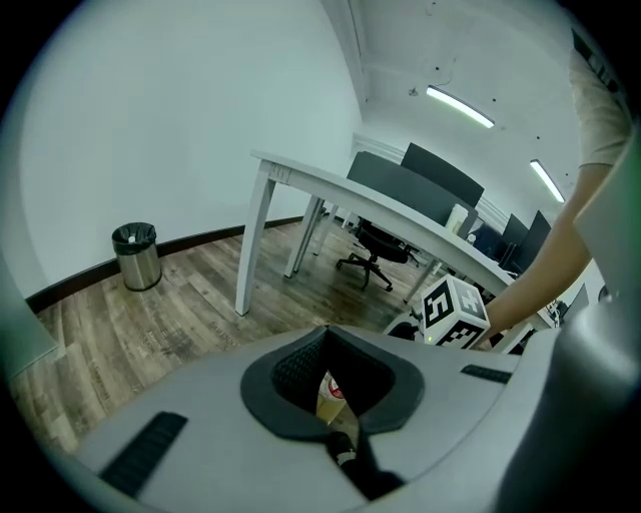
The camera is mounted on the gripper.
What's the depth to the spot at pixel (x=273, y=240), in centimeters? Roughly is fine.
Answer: about 159 cm
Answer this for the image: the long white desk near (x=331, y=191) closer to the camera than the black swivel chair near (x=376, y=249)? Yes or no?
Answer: yes
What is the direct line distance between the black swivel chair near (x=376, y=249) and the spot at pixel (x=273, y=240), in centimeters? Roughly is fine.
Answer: about 106 cm
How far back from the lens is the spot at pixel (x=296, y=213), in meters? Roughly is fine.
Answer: about 2.34 m
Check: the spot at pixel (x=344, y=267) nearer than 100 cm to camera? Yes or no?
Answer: no
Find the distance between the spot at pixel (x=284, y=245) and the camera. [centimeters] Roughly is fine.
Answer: about 160 cm
